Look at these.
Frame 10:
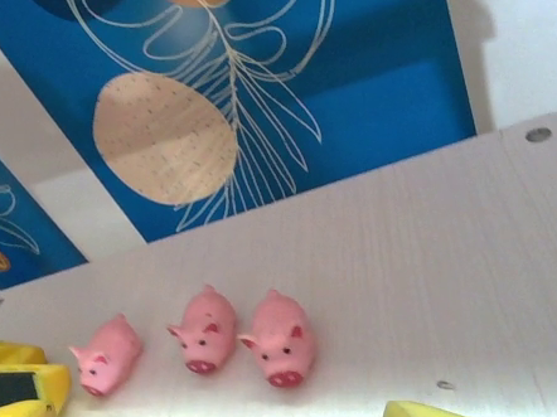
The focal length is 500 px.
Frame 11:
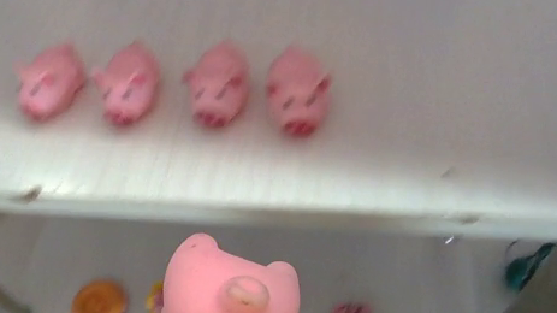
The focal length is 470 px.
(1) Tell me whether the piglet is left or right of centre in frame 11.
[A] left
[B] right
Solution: A
